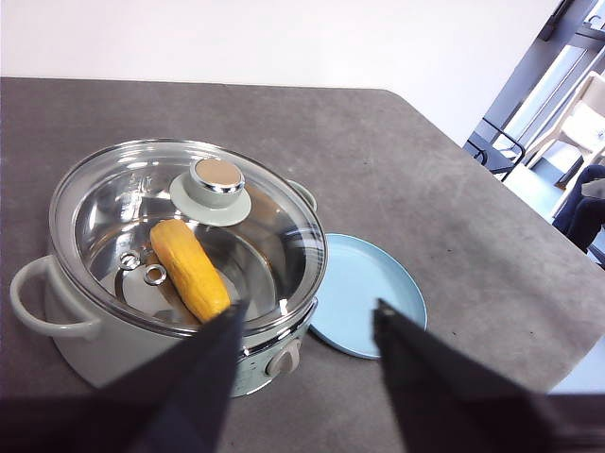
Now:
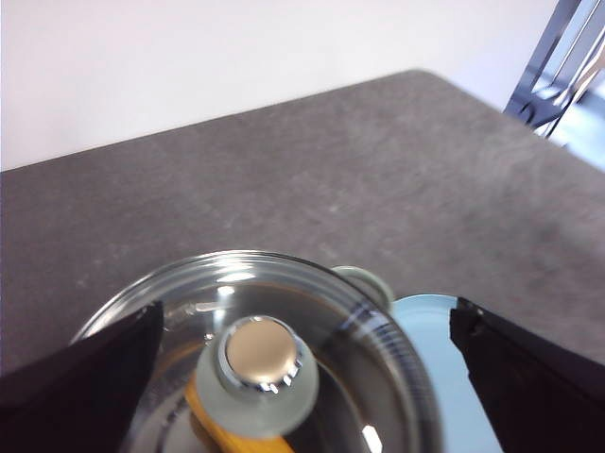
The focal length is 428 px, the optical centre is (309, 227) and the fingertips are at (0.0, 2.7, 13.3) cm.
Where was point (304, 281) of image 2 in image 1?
[252, 178]
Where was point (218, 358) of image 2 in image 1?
[190, 170]
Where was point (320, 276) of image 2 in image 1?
[267, 177]
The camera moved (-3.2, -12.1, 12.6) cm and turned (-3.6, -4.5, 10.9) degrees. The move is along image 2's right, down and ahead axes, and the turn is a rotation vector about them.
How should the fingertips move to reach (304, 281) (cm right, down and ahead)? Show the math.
In image 1: (252, 178)
Lens distortion: small
Corrected for the turn = (252, 178) rotated by (3.6, 4.5, -10.9) degrees = (275, 160)
Shift in y = 160 - 281 = -121 px
Pixels from centre = 160 - 227 = -67 px
Depth = (focal length · move down - pixels from centre · move ahead) / shift = (428 · (-12.1) - (-67) · 12.6) / (-121) = (-5178.8 - (-844.2)) / (-121) = -4334.6 / (-121) = 35.8 cm
Right of the camera = (x - centre x) · depth / focal length = (304 - 309) · 35.8 / 428 = -0.4 cm
Down from the camera = (y - centre y) · depth / focal length = (281 - 227) · 35.8 / 428 = 4.5 cm
Offset = (right, down, depth) - fingertips = (-0.4, 4.5, 35.8) - (0.0, 2.7, 13.3) = (-0.4, 1.8, 22.5) cm
If I closed now, would that point be between the fingertips? no
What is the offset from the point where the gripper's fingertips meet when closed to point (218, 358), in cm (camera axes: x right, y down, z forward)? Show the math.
In image 1: (190, 170)
Lens distortion: small
Corrected for the turn = (190, 170) rotated by (3.6, 4.5, -10.9) degrees = (213, 164)
Shift in y = 164 - 358 = -194 px
Pixels from centre = 164 - 227 = -63 px
Depth = (focal length · move down - pixels from centre · move ahead) / shift = (428 · (-12.1) - (-63) · 12.6) / (-194) = (-5178.8 - (-793.8)) / (-194) = -4385 / (-194) = 22.6 cm
Right of the camera = (x - centre x) · depth / focal length = (218 - 309) · 22.6 / 428 = -4.8 cm
Down from the camera = (y - centre y) · depth / focal length = (358 - 227) · 22.6 / 428 = 6.9 cm
Offset = (right, down, depth) - fingertips = (-4.8, 6.9, 22.6) - (0.0, 2.7, 13.3) = (-4.8, 4.2, 9.3) cm
If I closed now, would that point be between the fingertips? no
